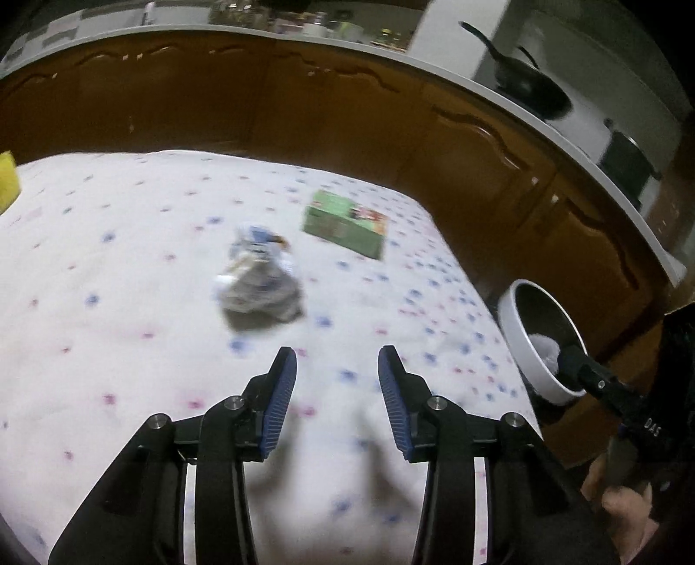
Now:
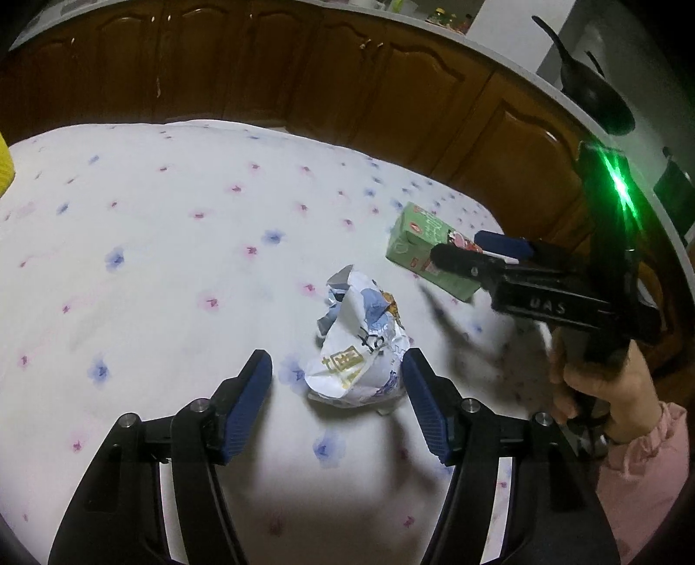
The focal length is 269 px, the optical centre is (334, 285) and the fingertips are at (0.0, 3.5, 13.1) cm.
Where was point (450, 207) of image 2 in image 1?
[368, 196]
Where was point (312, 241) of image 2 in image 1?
[243, 222]
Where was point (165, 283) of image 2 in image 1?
[140, 248]
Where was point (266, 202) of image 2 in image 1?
[212, 200]
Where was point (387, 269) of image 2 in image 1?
[300, 236]
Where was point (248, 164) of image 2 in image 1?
[201, 177]
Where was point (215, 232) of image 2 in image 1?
[174, 219]
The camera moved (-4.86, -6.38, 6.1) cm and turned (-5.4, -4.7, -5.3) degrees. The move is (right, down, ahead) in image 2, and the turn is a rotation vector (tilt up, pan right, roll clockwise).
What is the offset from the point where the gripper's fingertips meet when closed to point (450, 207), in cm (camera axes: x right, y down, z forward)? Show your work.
In image 1: (368, 196)
Lens distortion: too large to triangulate
Depth by eye ≈ 29.7 cm
Right of the camera ≈ 14.1 cm
Down from the camera ≈ -9.6 cm
Offset = (right, down, depth) - fingertips = (14.1, -9.6, 29.7) - (0.0, 3.5, 13.1) = (14.1, -13.1, 16.6) cm
Is that point where the fingertips would close? no
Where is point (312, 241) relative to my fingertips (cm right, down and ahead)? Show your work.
In image 1: (243, 222)
Lens distortion: too large to triangulate
Depth by eye ≈ 19.3 cm
Right of the camera = (x - centre x) * depth / focal length = (312 - 334) * 19.3 / 269 = -1.6 cm
Down from the camera = (y - centre y) * depth / focal length = (241 - 285) * 19.3 / 269 = -3.2 cm
Offset = (right, down, depth) - fingertips = (-1.6, -3.2, 19.3) - (0.0, 3.5, 13.1) = (-1.6, -6.7, 6.2) cm
Is that point where the fingertips would close? no
